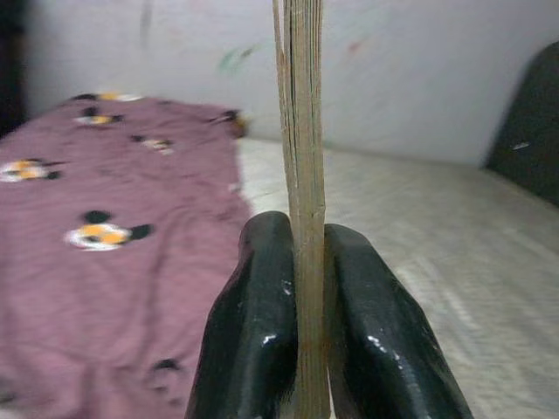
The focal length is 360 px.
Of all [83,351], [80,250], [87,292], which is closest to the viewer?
[83,351]

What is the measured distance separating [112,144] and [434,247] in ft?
2.869

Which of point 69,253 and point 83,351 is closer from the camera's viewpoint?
point 83,351

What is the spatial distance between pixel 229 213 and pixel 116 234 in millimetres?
228

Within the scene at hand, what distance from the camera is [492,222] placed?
1033 mm

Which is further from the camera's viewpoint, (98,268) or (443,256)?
(443,256)

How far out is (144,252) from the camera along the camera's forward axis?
0.588 m

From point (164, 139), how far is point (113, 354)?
79.0cm

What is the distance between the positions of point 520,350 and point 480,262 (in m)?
0.273

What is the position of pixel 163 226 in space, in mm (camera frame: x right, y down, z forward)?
(-228, 33, 668)

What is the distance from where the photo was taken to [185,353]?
0.414m

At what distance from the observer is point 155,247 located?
23.80 inches

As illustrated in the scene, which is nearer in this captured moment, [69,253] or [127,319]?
[127,319]

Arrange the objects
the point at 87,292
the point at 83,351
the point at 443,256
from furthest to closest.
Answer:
1. the point at 443,256
2. the point at 87,292
3. the point at 83,351

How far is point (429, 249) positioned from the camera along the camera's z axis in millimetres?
813

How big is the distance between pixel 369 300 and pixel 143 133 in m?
1.124

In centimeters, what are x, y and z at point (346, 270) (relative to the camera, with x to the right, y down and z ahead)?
(1.2, 1.2, 6.9)

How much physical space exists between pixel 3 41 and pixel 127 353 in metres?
1.147

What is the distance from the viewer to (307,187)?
81 mm

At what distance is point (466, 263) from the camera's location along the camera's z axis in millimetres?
788

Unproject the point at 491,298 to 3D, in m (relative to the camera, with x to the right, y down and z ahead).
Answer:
(0.397, 0.173, 0.679)

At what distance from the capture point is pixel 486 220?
40.97 inches

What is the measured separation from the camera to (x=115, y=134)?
40.04 inches
